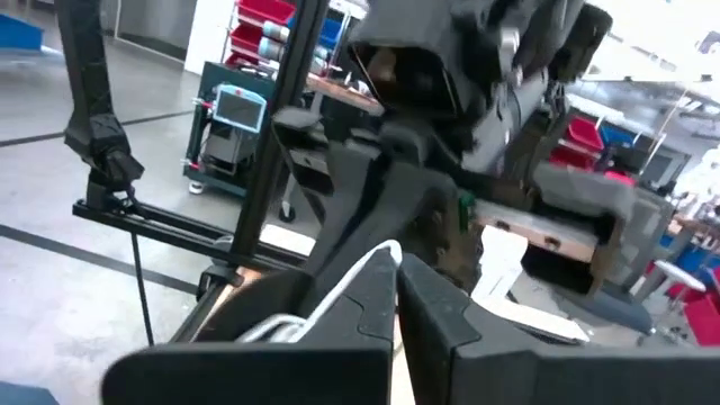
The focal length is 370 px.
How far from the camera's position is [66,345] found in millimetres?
1194

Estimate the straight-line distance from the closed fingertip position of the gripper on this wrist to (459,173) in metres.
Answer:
0.074

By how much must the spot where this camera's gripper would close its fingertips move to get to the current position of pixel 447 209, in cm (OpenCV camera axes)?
(2.5, -1.6, 4.2)

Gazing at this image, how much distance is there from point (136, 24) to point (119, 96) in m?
2.385

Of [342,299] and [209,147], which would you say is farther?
[209,147]

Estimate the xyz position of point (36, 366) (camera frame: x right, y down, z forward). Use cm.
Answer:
(-99.5, 49.4, 110.7)

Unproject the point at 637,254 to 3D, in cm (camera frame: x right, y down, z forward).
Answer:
(159.5, 29.1, 209.2)

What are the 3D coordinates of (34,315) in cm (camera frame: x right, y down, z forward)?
(-113.6, 38.5, 125.4)

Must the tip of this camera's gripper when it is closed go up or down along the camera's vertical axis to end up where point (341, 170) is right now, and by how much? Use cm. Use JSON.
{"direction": "up", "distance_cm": 3.5}

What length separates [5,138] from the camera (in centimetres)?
226.8

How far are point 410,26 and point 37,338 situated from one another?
1590mm

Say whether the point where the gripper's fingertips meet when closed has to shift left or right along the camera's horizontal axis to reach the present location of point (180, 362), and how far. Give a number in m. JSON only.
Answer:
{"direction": "left", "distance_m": 0.028}

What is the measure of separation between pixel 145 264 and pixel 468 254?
1854 mm

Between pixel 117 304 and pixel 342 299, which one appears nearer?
pixel 342 299

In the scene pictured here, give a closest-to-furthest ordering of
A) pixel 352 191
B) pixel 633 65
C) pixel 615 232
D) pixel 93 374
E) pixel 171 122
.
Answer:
pixel 615 232 < pixel 352 191 < pixel 93 374 < pixel 171 122 < pixel 633 65

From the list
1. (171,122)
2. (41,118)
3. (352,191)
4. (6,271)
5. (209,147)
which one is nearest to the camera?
(352,191)

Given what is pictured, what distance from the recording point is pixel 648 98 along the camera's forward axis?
15.399ft

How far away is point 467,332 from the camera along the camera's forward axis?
62 mm

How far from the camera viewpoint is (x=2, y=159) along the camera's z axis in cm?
207.7

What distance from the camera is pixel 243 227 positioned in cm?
59.4

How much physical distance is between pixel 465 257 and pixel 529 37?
0.370ft

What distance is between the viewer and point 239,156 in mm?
2502

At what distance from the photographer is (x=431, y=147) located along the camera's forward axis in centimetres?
16.8

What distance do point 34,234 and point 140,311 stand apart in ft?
2.210

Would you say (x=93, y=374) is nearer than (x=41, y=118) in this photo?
Yes

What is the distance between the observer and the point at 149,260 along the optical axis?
171.2 cm

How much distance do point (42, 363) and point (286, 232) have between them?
0.993m
